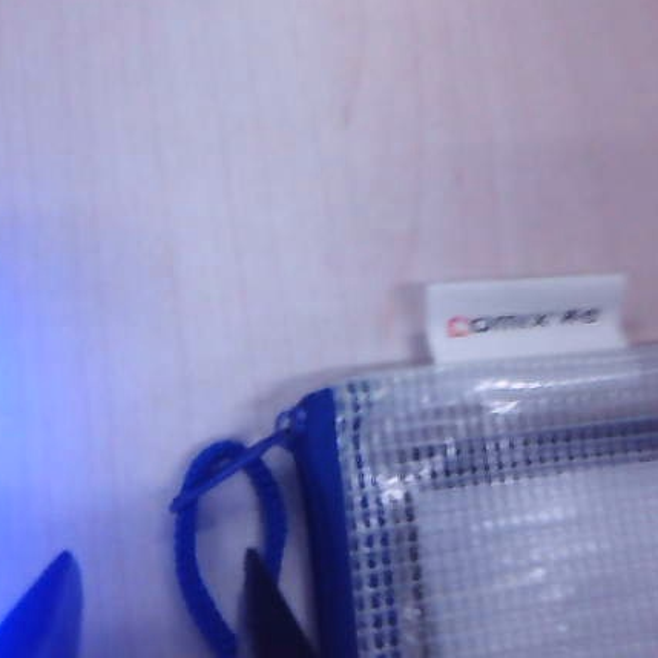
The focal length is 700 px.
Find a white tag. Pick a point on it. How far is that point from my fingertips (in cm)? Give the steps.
Where the fingertips would meet: pixel (166, 559), depth ≈ 9.6 cm
White tag: pixel (493, 319), depth ≈ 14.6 cm
Ahead = object depth - fingertip depth = 14.6 - 9.6 = 5.0 cm
Right of the fingertips ≈ 6.4 cm
Down from the fingertips ≈ -3.0 cm
Distance = √(ahead² + right² + down²) = √(5.0² + 6.4² + (-3.0)²) = 8.7 cm
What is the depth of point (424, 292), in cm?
14.7
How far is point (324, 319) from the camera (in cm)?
14.6
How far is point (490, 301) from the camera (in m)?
0.147
